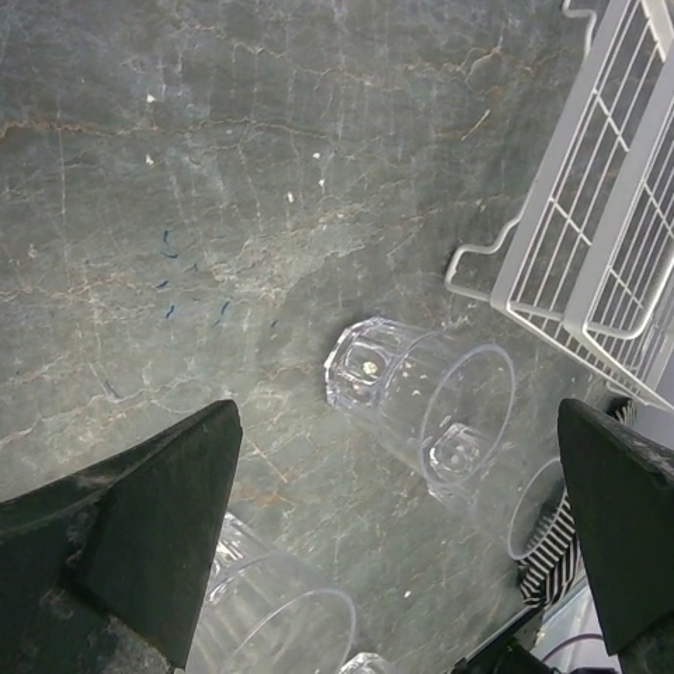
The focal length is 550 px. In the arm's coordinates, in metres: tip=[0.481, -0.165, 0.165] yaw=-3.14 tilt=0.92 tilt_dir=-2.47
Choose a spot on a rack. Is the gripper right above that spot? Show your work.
Rack: at (590, 277)
Where the gripper would land: (160, 297)
Error right in the image ≈ 0.206 m
Error up in the image ≈ -0.010 m, after correcting for the viewing angle (in raw pixels, the point is above the landing spot)
Image right, in the arm's axes = (cos(yaw), sin(yaw)) = (cos(-3.14), sin(-3.14)) = (-1.000, -0.002)
Image up, in the arm's axes = (-sin(yaw), cos(yaw)) = (0.002, -1.000)
Move = error right × image right + error up × image up = 0.206 × (-1.000, -0.002) + (-0.010) × (0.002, -1.000) = (-0.206, 0.010) m
Target = tip + move = (0.481, -0.165) + (-0.206, 0.010) = (0.275, -0.155) m
Distance to move = √((-0.206)² + 0.010²) = 0.206 m
Lined up (within 0.02 m)? 0.206 ≥ 0.02, so no
